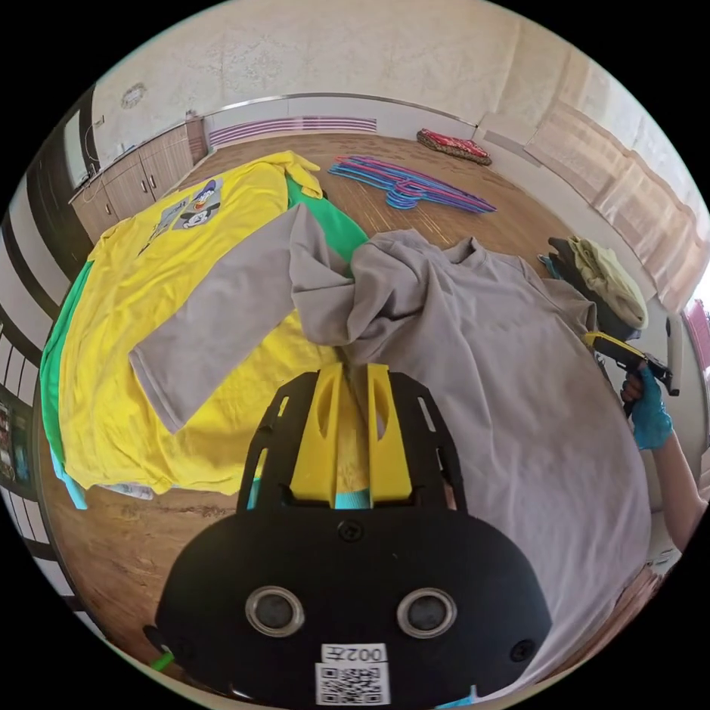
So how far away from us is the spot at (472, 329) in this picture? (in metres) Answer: approximately 0.25 m
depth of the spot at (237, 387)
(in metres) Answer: approximately 0.18 m
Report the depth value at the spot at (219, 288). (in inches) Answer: approximately 8 in
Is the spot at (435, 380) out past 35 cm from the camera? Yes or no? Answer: no
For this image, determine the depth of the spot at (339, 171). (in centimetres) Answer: approximately 54 cm
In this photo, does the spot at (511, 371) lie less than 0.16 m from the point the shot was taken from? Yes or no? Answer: no
